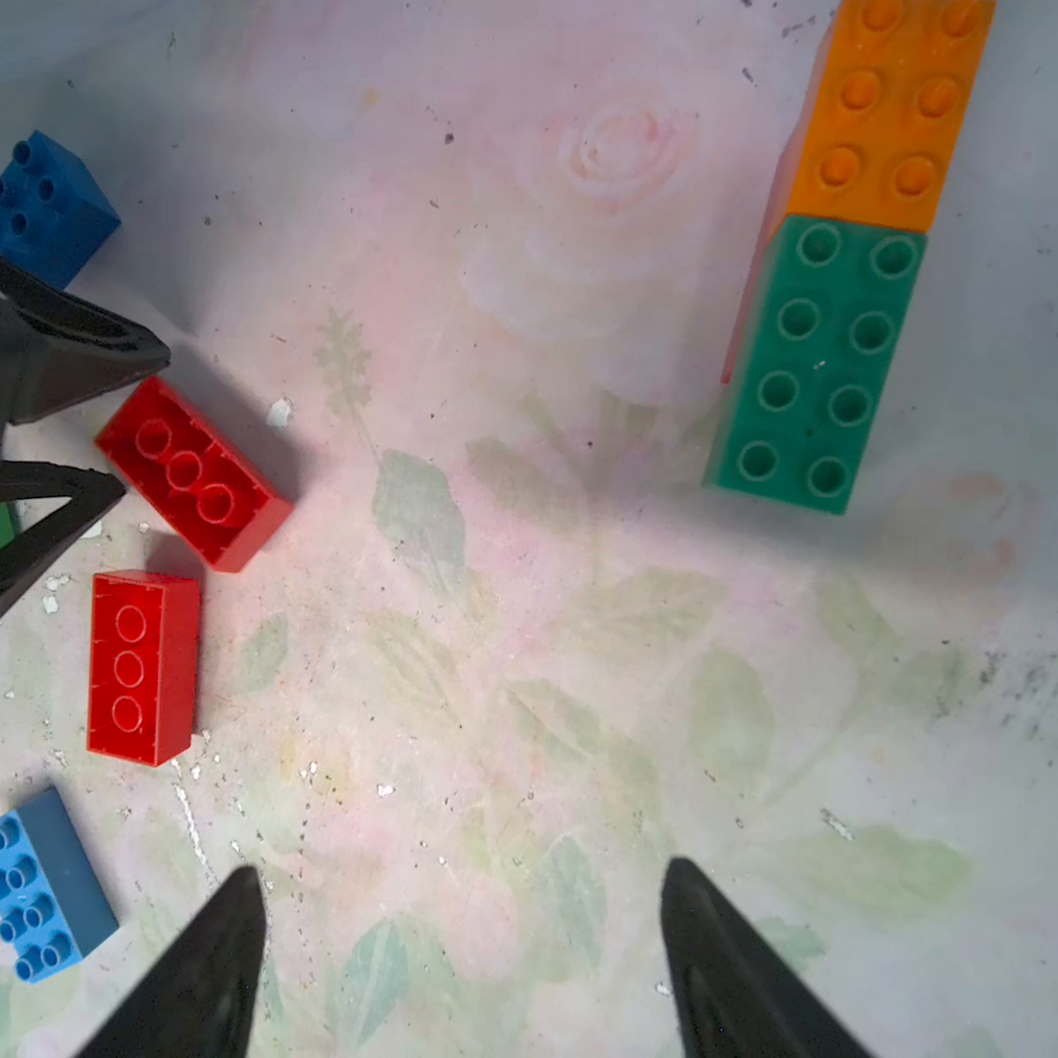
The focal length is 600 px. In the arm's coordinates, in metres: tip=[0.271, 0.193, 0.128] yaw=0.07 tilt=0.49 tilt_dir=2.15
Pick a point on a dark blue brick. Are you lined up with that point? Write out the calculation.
Dark blue brick: pixel (42, 206)
Spot straight below the gripper: (536, 691)
Error right in the image ≈ -0.181 m
Error up in the image ≈ 0.162 m
Image right, in the arm's axes = (cos(yaw), sin(yaw)) = (cos(0.07), sin(0.07)) = (0.998, 0.070)
Image up, in the arm's axes = (-sin(yaw), cos(yaw)) = (-0.070, 0.998)
Move = error right × image right + error up × image up = -0.181 × (0.998, 0.070) + 0.162 × (-0.070, 0.998) = (-0.192, 0.149) m
New position = tip + move = (0.271, 0.193) + (-0.192, 0.149) = (0.079, 0.342) m
Length of the move = √((-0.192)² + 0.149²) = 0.243 m
Lined up (within 0.02 m)? 0.243 ≥ 0.02, so no
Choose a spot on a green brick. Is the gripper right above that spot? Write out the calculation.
Green brick: pixel (822, 368)
Spot straight below the gripper: (536, 691)
Error right in the image ≈ 0.074 m
Error up in the image ≈ 0.091 m
Image right, in the arm's axes = (cos(yaw), sin(yaw)) = (cos(0.07), sin(0.07)) = (0.998, 0.070)
Image up, in the arm's axes = (-sin(yaw), cos(yaw)) = (-0.070, 0.998)
Move = error right × image right + error up × image up = 0.074 × (0.998, 0.070) + 0.091 × (-0.070, 0.998) = (0.067, 0.096) m
New position = tip + move = (0.271, 0.193) + (0.067, 0.096) = (0.338, 0.289) m
Length of the move = √(0.067² + 0.096²) = 0.117 m
Lined up (within 0.02 m)? 0.117 ≥ 0.02, so no
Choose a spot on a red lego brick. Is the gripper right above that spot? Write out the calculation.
Red lego brick: pixel (190, 472)
Spot straight below the gripper: (536, 691)
Error right in the image ≈ -0.115 m
Error up in the image ≈ 0.070 m
Image right, in the arm's axes = (cos(yaw), sin(yaw)) = (cos(0.07), sin(0.07)) = (0.998, 0.070)
Image up, in the arm's axes = (-sin(yaw), cos(yaw)) = (-0.070, 0.998)
Move = error right × image right + error up × image up = -0.115 × (0.998, 0.070) + 0.070 × (-0.070, 0.998) = (-0.120, 0.062) m
New position = tip + move = (0.271, 0.193) + (-0.120, 0.062) = (0.151, 0.255) m
Length of the move = √((-0.120)² + 0.062²) = 0.135 m
Lined up (within 0.02 m)? 0.135 ≥ 0.02, so no
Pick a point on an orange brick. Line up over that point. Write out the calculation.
Orange brick: pixel (896, 110)
Spot straight below the gripper: (536, 691)
Error right in the image ≈ 0.086 m
Error up in the image ≈ 0.146 m
Image right, in the arm's axes = (cos(yaw), sin(yaw)) = (cos(0.07), sin(0.07)) = (0.998, 0.070)
Image up, in the arm's axes = (-sin(yaw), cos(yaw)) = (-0.070, 0.998)
Move = error right × image right + error up × image up = 0.086 × (0.998, 0.070) + 0.146 × (-0.070, 0.998) = (0.076, 0.152) m
New position = tip + move = (0.271, 0.193) + (0.076, 0.152) = (0.347, 0.345) m
Length of the move = √(0.076² + 0.152²) = 0.170 m
Lined up before the move (within 0.02 m)? 0.170 ≥ 0.02, so no
